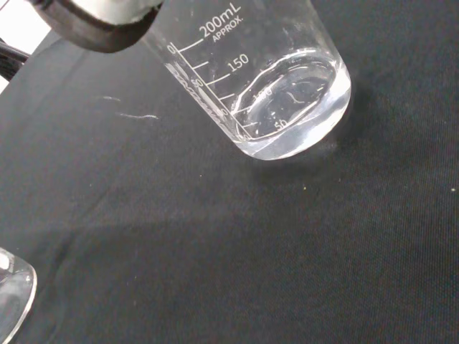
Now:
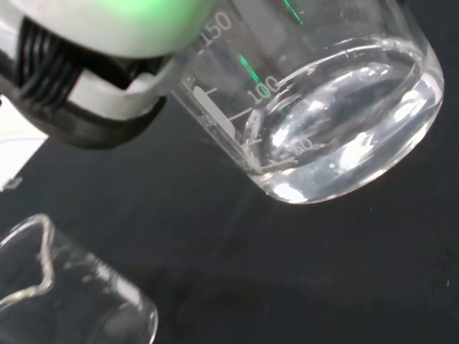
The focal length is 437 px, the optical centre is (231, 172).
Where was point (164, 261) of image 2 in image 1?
[51, 227]
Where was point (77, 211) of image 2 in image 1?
out of view
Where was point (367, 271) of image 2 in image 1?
[231, 195]
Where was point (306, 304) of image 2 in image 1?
[172, 241]
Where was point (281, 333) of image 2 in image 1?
[146, 275]
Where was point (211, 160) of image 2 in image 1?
[108, 118]
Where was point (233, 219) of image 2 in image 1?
[119, 172]
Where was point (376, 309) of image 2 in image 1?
[234, 232]
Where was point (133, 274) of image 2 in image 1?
[22, 245]
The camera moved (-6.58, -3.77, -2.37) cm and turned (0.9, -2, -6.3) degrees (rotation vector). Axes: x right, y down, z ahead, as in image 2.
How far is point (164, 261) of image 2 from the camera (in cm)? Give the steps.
Same point in image 1: (51, 227)
Lens distortion: small
Corrected for the turn = (51, 227) rotated by (-0.9, 2, 6.3) degrees = (63, 214)
Parallax in x = 63 - 164 = -101 px
Pixels from centre = 63 - 231 = -168 px
Depth = (focal length × move right - pixels from centre × move ahead) / parallax = (437 × (-6.58) - (-168) × (-2.37)) / (-101) = (-2875.46 - 398.16) / (-101) = -3273.62 / (-101) = 32.4 cm
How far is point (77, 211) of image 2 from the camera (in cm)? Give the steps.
Same point in image 1: out of view, so can't triangulate
Estimated depth ≈ 46.5 cm
